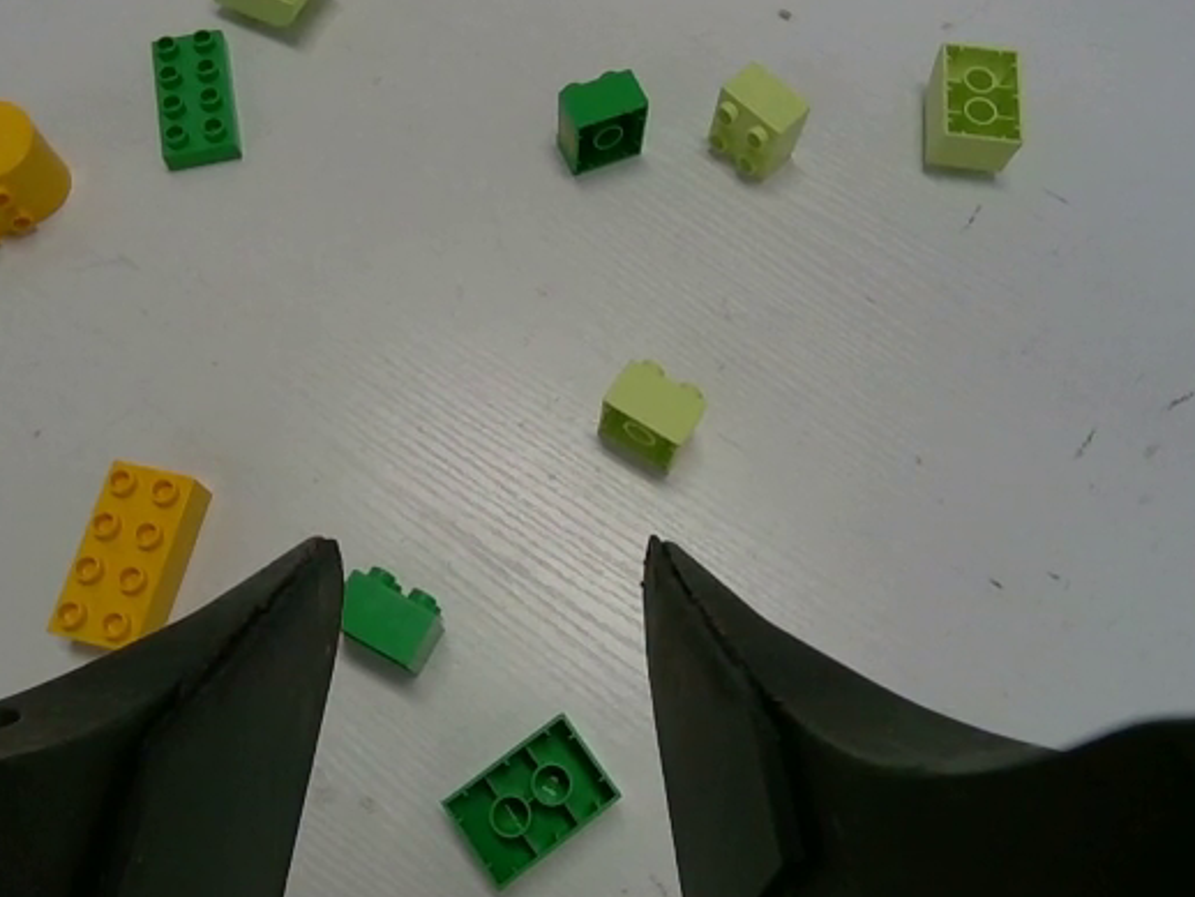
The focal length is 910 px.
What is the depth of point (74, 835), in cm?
6.3
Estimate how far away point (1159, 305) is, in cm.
36.1
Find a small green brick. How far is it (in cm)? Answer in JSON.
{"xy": [603, 114], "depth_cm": 35.5}
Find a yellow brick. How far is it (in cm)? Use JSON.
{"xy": [141, 533], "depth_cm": 31.5}
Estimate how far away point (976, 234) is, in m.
0.372
